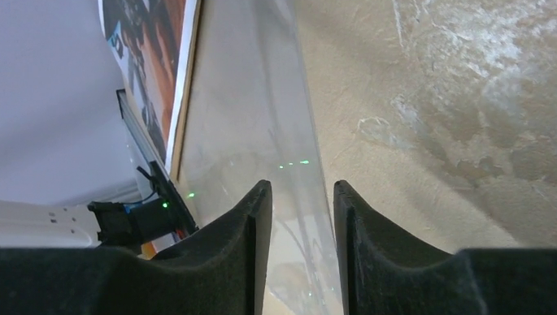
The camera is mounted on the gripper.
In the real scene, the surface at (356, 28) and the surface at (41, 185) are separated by 84 cm, point to point.
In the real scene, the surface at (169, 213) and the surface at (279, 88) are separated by 42 cm, point to point.
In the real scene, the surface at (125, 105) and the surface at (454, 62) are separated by 70 cm, point to point.
